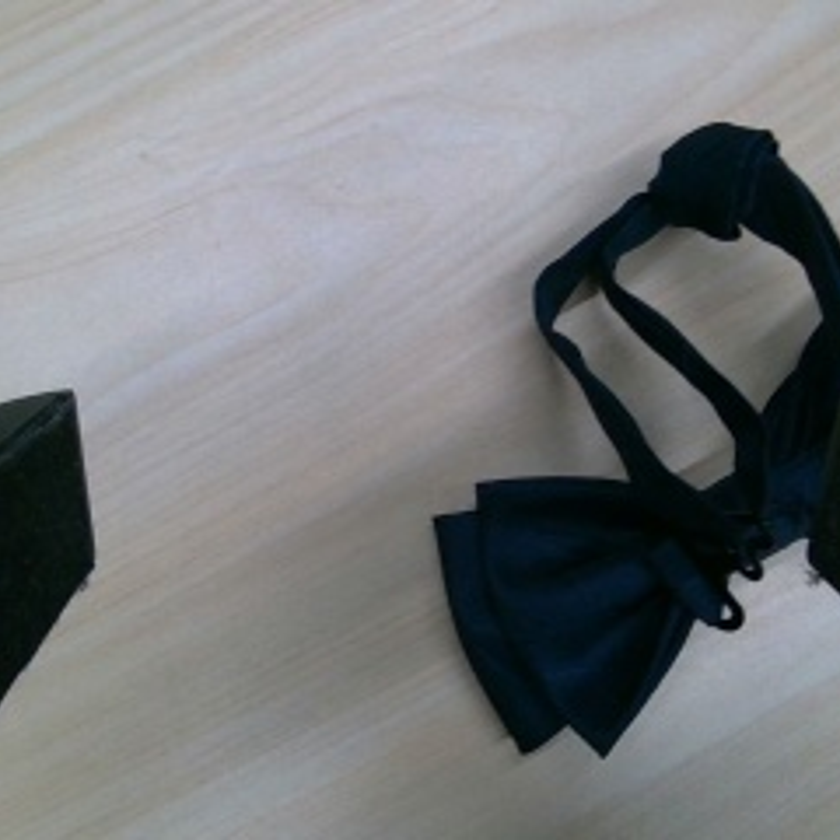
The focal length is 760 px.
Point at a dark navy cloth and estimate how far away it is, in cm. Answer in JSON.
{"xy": [589, 561], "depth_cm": 14.9}
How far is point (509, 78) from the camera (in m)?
0.168
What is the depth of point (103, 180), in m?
0.169
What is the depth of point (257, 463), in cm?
16.2
